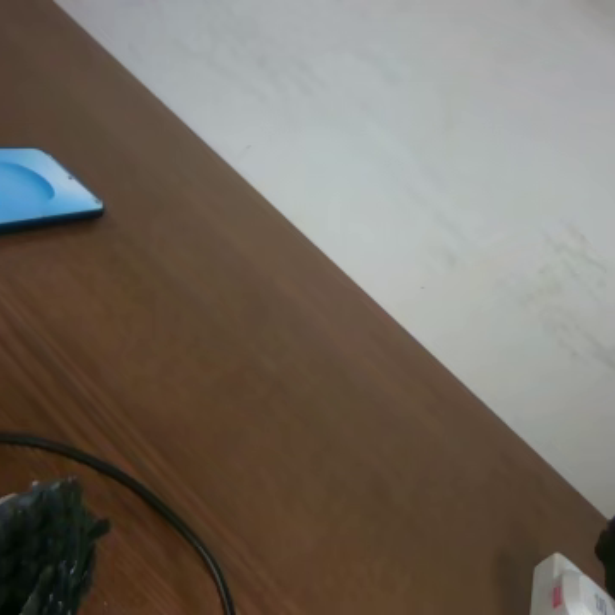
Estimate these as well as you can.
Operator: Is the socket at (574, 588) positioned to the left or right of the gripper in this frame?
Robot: Right.
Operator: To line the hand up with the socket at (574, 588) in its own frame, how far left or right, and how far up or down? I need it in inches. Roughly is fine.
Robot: Right 6 in, down 10 in.
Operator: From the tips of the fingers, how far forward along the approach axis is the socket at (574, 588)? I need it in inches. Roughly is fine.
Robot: Approximately 7 in.
